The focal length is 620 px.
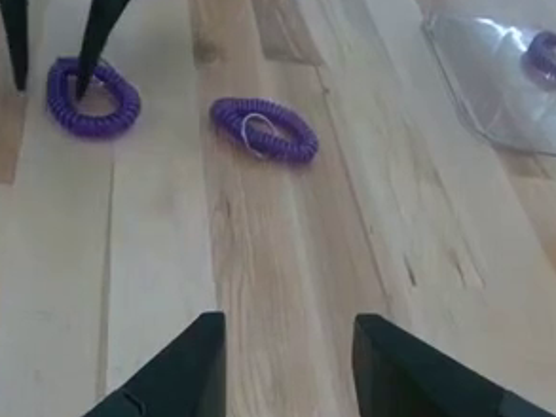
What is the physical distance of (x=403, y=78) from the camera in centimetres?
40.4

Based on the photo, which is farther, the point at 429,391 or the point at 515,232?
the point at 515,232

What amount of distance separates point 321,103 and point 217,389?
0.965ft

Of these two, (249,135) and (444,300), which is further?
(249,135)

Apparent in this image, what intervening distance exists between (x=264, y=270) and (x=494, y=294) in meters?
0.111

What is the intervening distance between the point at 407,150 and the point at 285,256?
11.5 cm

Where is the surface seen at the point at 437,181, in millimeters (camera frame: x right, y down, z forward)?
(86, -15, 344)

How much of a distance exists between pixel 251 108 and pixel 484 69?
0.586 feet

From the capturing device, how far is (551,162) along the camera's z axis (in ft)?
1.254

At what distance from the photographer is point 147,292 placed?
24.9 cm

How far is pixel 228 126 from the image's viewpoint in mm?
323

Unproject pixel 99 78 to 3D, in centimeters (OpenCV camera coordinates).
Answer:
(-9.6, -7.0, 32.8)

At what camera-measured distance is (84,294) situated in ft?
0.788

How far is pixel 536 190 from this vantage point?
14.17 inches

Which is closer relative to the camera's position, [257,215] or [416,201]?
[257,215]

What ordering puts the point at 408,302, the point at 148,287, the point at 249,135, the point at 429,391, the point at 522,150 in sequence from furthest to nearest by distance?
the point at 522,150 → the point at 249,135 → the point at 408,302 → the point at 148,287 → the point at 429,391

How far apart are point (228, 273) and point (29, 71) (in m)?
0.159

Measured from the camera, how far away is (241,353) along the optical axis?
24.1cm

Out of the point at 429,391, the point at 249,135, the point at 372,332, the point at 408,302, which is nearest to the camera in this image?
the point at 429,391

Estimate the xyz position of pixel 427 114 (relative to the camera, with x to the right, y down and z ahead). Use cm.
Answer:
(9.0, -5.6, 38.3)

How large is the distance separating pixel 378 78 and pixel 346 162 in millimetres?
88

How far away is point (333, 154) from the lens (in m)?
0.337

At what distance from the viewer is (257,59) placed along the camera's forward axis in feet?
1.240
